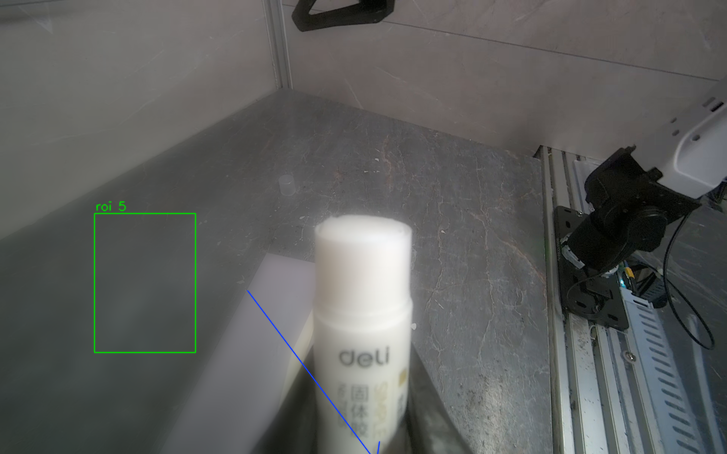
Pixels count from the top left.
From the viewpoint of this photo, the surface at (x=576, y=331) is 31.0 cm away.
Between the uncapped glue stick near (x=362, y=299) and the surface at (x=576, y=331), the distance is 38.6 cm.
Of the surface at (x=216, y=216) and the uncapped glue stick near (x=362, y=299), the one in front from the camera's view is the uncapped glue stick near (x=362, y=299).
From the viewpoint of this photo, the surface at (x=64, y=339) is 27.3 cm away.
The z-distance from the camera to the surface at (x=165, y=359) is 26.6 cm.
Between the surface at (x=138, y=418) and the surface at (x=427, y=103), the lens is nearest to the surface at (x=138, y=418).
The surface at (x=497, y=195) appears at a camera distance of 47.5 cm.
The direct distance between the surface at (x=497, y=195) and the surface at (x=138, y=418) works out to 55.9 cm.
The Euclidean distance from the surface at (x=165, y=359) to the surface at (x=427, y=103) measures 68.2 cm.
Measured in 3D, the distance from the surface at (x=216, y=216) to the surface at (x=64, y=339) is 19.9 cm.
